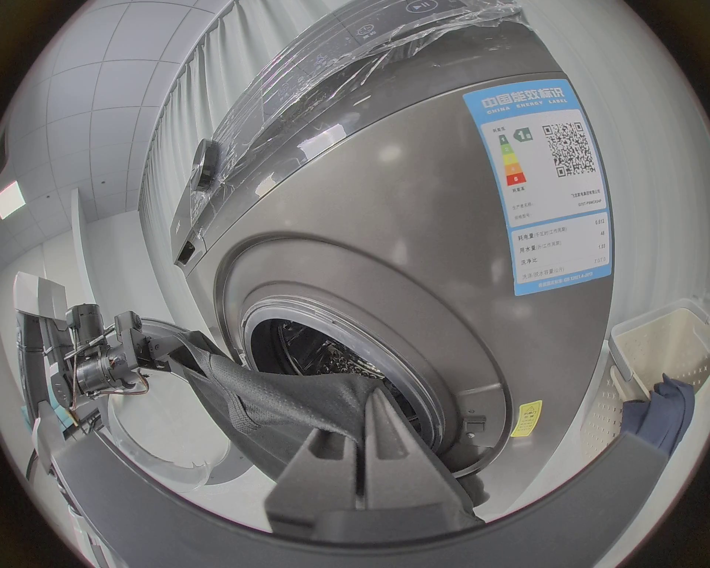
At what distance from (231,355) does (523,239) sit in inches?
18.18

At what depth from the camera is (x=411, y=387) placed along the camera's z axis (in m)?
0.147

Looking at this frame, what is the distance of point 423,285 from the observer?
113 millimetres

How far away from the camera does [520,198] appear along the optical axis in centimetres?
7.1

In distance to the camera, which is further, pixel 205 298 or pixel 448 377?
pixel 205 298

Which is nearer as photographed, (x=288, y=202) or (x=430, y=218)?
(x=430, y=218)

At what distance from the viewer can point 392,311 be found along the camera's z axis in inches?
5.38

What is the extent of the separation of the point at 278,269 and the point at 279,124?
0.408ft

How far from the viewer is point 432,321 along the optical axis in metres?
0.123

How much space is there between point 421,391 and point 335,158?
18.6 cm

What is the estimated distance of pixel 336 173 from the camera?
10.8 centimetres

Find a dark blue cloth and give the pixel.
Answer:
(659, 415)

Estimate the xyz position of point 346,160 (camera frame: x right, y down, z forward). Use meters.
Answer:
(-0.005, -0.073, 0.102)

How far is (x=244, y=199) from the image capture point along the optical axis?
0.151 meters

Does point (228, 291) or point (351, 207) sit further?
point (228, 291)

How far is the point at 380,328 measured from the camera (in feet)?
0.487

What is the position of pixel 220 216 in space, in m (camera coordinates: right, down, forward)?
(-0.147, -0.073, 0.177)
